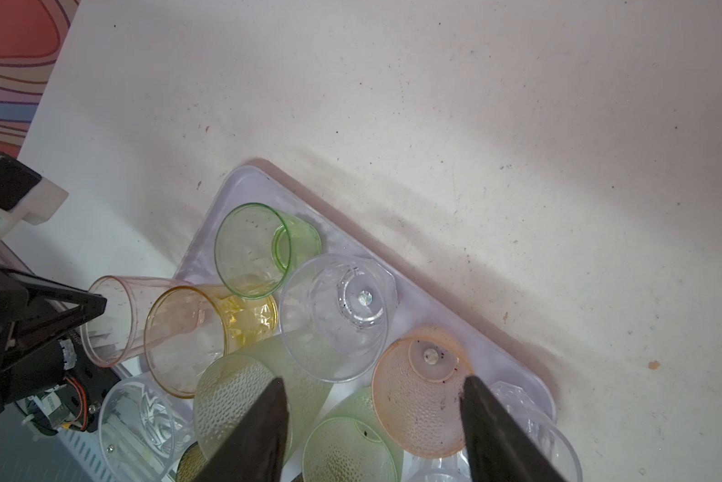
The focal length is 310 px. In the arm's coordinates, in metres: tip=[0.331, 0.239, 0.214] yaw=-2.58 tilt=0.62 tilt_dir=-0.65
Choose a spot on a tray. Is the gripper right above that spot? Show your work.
Tray: at (248, 185)
Going straight down, the gripper lands at: (425, 305)
Error right in the picture ≈ -0.198 m
Error up in the picture ≈ 0.114 m
Picture right, in the arm's axes = (cos(yaw), sin(yaw)) = (cos(-2.58), sin(-2.58)) = (-0.846, -0.533)
Picture up, in the arm's axes = (-sin(yaw), cos(yaw)) = (0.533, -0.846)
Move = error right × picture right + error up × picture up = -0.198 × (-0.846, -0.533) + 0.114 × (0.533, -0.846) = (0.228, 0.009) m
Target = tip + move = (0.331, 0.239) + (0.228, 0.009) = (0.559, 0.248) m
Length of the move = √(0.228² + 0.009²) = 0.228 m
Lined up (within 0.02 m)? 0.228 ≥ 0.02, so no
